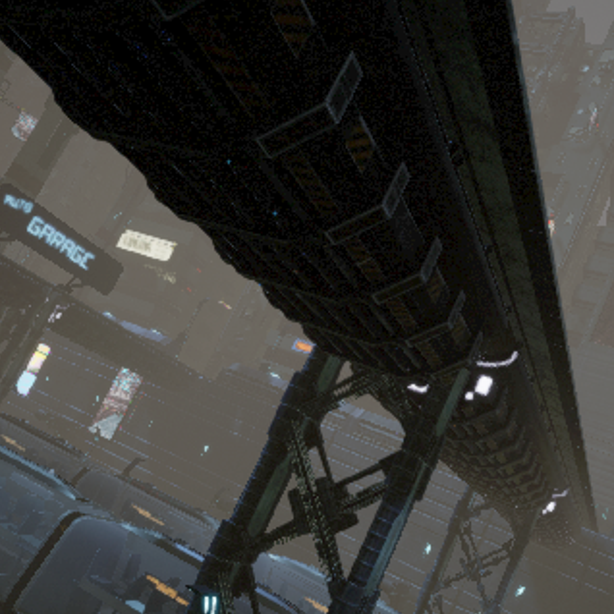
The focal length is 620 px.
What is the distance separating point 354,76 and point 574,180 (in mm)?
56997

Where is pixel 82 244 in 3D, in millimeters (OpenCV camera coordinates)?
(-11568, -2916, 36607)

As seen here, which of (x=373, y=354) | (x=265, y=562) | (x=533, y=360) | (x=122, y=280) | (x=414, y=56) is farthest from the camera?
(x=122, y=280)

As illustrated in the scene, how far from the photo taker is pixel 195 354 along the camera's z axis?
7734 centimetres

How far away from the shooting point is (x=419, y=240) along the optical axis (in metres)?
7.45

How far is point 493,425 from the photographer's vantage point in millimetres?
12683

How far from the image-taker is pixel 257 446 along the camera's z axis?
43.4m

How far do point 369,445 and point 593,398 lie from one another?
19.0m

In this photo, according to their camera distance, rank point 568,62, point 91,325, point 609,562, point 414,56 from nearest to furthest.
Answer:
point 414,56, point 609,562, point 91,325, point 568,62

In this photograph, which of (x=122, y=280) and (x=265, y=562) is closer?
(x=265, y=562)

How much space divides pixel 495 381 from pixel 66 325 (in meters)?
32.6

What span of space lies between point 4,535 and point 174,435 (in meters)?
30.2

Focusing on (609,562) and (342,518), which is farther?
(609,562)

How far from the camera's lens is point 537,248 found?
8.40 metres

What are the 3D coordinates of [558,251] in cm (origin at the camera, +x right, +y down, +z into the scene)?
(2255, -481, 5359)

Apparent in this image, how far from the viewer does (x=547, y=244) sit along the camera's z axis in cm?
802

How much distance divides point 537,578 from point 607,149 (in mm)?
41358

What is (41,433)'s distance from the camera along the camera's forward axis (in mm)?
29411

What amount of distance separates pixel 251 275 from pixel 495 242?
11.4 ft

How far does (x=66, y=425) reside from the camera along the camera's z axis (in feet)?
166

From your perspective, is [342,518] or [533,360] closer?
[342,518]

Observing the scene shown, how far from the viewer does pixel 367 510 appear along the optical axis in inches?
1489

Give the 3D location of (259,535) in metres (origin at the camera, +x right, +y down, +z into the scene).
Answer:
(-0.87, 4.39, 11.53)
